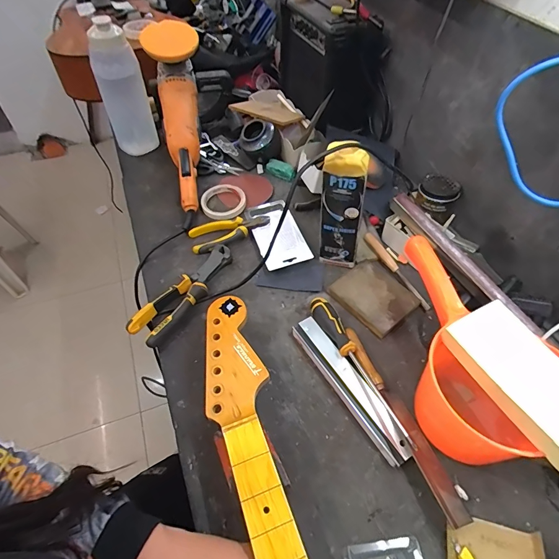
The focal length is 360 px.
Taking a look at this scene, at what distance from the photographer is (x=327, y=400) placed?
1.657ft

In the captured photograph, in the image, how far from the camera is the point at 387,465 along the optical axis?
17.75 inches

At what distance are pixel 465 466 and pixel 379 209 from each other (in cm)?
47.1

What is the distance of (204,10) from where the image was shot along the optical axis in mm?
1422

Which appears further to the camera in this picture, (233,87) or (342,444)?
(233,87)

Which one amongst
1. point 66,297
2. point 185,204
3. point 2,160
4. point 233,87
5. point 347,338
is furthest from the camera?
point 2,160

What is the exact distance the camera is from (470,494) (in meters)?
0.434

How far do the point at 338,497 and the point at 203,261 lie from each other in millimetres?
427

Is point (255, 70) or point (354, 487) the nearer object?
point (354, 487)

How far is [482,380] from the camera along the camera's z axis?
392 mm

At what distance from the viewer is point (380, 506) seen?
42.7cm

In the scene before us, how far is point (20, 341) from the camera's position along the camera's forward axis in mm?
1463

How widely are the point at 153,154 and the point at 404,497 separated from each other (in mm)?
858

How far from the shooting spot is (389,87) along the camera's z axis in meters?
0.771

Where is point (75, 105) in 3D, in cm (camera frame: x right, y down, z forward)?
(-101.7, -86.8, 179.4)

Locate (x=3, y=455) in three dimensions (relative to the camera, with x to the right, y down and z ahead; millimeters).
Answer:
(-293, 187, 381)

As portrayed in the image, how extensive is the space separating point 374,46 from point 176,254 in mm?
565

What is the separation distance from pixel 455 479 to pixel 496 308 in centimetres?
21.6

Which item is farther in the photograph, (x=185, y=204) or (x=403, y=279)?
(x=185, y=204)

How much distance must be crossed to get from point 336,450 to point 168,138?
689mm

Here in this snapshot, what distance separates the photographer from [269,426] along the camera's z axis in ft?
1.577

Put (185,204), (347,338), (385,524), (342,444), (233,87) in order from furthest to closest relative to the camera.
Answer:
(233,87) → (185,204) → (347,338) → (342,444) → (385,524)

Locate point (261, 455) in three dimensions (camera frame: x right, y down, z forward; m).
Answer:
(-0.020, 0.191, 0.391)
